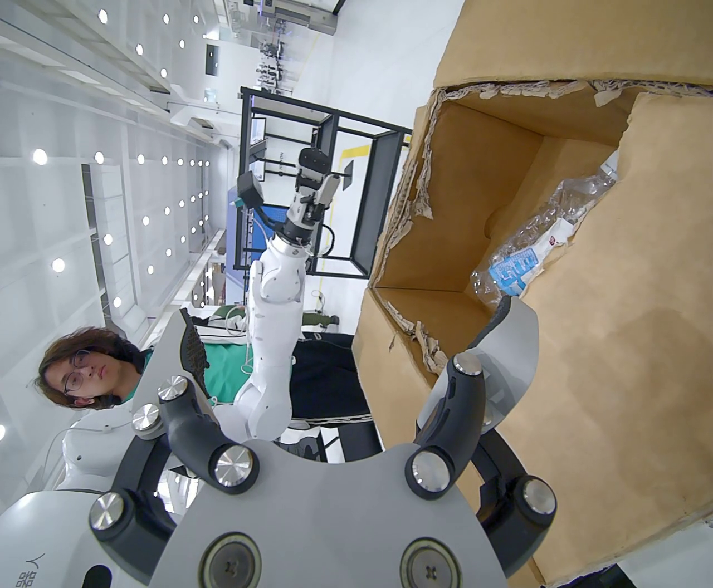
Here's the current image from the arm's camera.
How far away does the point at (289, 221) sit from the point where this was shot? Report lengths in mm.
about 475 mm
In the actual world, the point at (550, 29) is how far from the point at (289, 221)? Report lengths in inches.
about 15.9 in
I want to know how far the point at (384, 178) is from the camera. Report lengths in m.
about 1.390 m
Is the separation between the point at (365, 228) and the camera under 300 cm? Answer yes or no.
yes
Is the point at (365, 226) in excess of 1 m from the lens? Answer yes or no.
yes
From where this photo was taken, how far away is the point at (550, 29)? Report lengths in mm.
about 136 mm
